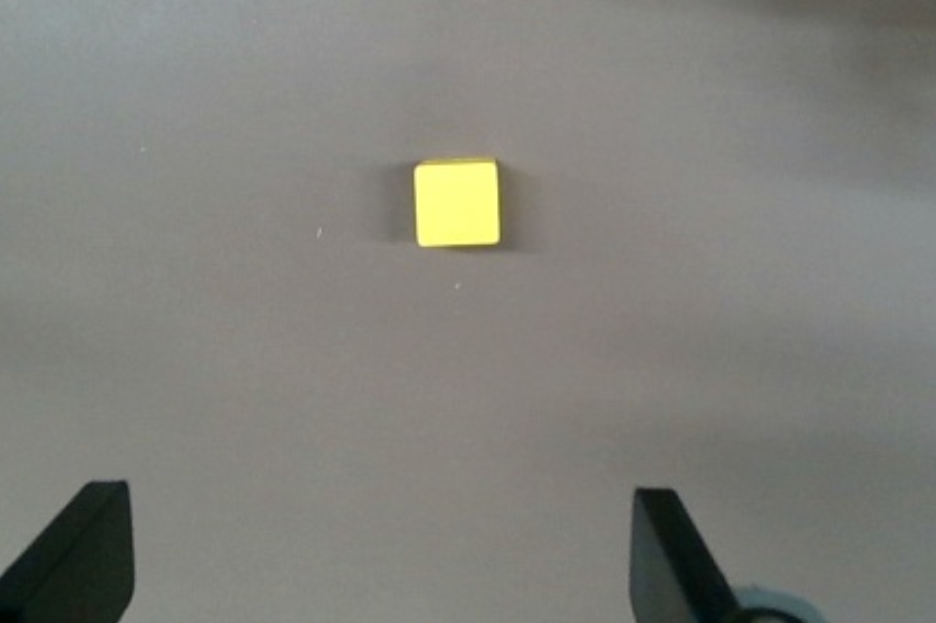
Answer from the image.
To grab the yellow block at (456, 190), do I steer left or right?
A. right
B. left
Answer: A
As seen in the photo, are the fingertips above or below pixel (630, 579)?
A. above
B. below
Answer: A
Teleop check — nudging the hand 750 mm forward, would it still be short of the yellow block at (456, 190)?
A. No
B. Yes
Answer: A
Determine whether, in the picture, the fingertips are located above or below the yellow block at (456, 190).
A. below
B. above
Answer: A
